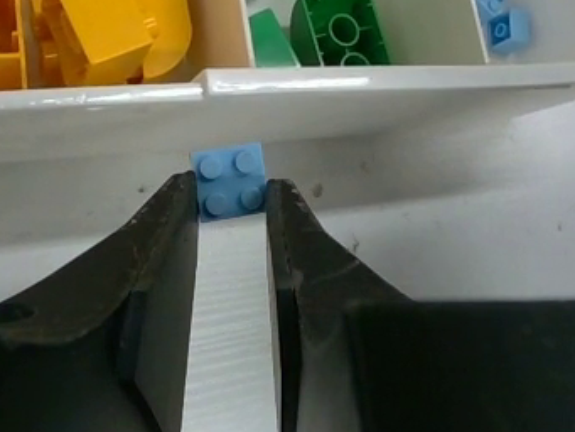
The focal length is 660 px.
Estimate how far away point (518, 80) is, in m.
0.192
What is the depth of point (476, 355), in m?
0.032
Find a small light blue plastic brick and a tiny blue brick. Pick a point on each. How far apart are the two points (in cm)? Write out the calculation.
Small light blue plastic brick: pixel (233, 178), depth ≈ 15.1 cm
Tiny blue brick: pixel (510, 31), depth ≈ 29.6 cm
Offset in the image plane ≈ 12.8 cm
Depth offset = 29.6 − 15.1 = 14.5 cm
Distance = √(offset in the image plane² + depth offset²) = √(12.8² + 14.5²) = 19.3 cm
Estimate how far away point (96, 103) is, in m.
0.150
